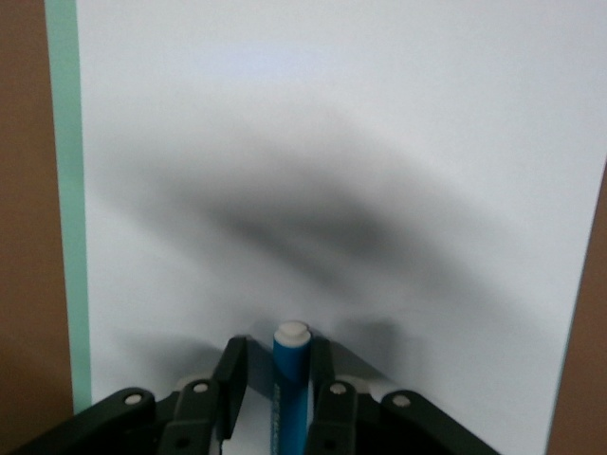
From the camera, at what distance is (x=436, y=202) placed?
0.484 feet

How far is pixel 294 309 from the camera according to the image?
0.159 meters

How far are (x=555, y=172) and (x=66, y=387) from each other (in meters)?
0.236

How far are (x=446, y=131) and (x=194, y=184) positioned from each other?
4.07 inches

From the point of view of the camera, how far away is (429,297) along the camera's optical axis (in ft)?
0.507

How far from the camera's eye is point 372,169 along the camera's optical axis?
14.7 centimetres

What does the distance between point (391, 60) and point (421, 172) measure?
4.5 cm

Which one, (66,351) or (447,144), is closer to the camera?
(447,144)

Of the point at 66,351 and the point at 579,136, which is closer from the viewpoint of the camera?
the point at 579,136

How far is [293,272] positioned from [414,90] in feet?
0.287

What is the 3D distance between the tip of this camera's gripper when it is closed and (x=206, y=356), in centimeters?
3.4

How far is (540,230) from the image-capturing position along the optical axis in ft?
0.483

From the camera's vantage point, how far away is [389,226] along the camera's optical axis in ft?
0.494

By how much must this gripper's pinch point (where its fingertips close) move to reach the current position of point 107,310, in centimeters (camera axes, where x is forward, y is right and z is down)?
(0.1, -7.9, -2.3)

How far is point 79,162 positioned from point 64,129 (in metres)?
0.015

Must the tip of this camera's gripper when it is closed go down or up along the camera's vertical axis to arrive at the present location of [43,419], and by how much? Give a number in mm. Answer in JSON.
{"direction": "down", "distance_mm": 33}

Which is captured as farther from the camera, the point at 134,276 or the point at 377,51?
the point at 134,276

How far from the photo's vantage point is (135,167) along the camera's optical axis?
0.502 ft

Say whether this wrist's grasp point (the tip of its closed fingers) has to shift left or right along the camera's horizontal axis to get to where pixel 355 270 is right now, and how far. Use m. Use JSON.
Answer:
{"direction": "right", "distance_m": 0.032}

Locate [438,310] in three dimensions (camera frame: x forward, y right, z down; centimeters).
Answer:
(15.5, 5.6, 3.5)

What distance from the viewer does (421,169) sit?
0.146m

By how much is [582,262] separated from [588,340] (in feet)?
0.116

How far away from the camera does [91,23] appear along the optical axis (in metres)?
0.144

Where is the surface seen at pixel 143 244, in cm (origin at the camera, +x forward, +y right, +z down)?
(15.9, -7.0, 0.6)

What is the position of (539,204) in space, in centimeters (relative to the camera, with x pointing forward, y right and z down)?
(14.5, 9.3, -1.0)
